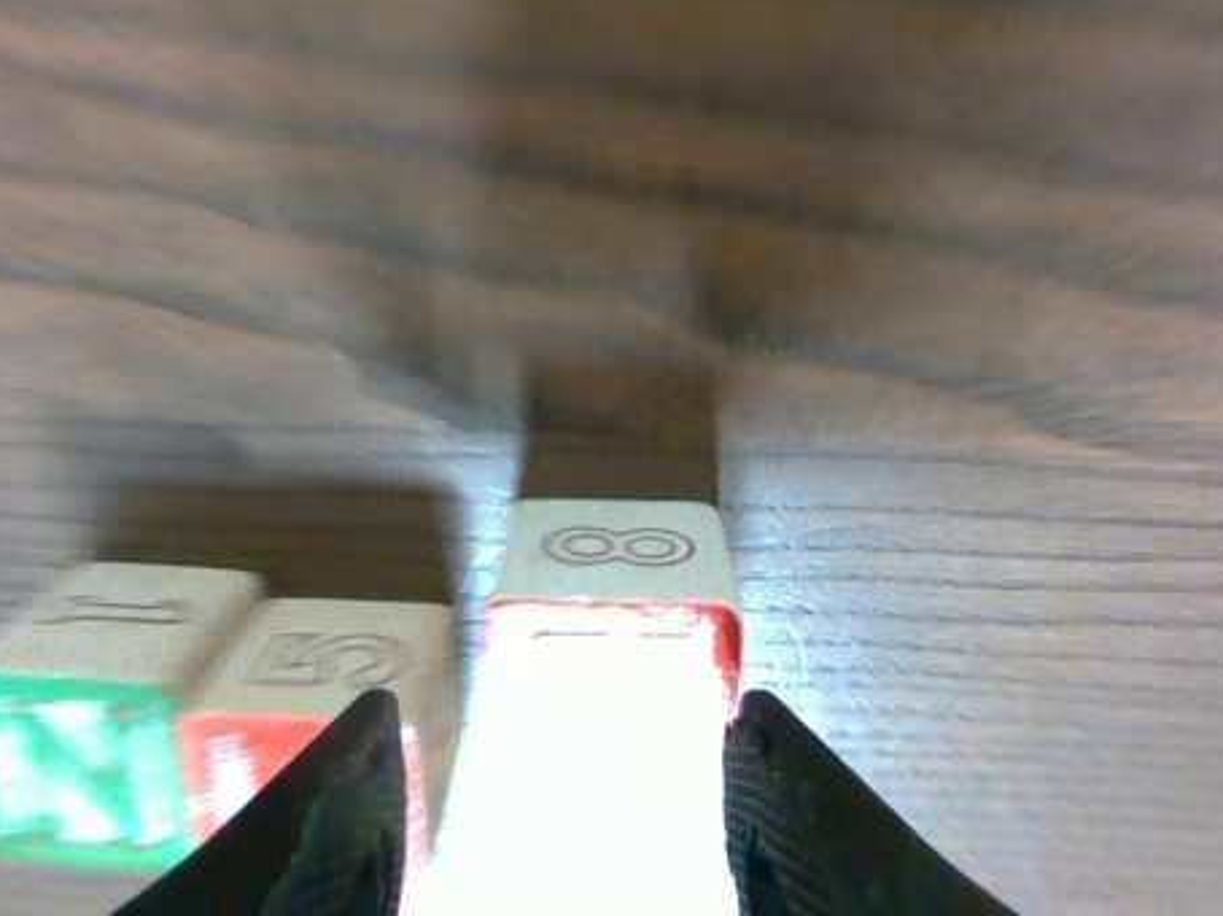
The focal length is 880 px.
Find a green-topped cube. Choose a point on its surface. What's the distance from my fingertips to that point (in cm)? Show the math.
Where the fingertips would meet: pixel (547, 741), depth ~ 9.5 cm
Green-topped cube: pixel (60, 696), depth ~ 10.9 cm
Forward = object depth - fingertip depth = 10.9 - 9.5 = 1.4 cm
Right of the fingertips ~ -6.2 cm
Down from the fingertips ~ 0.0 cm
Straight-line distance = sqrt(forward**2 + right**2 + down**2) = sqrt(1.4**2 + (-6.2)**2 + 0.0**2) = 6.4 cm
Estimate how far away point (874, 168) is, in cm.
11.2
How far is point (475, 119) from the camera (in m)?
0.113
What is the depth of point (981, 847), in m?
0.143
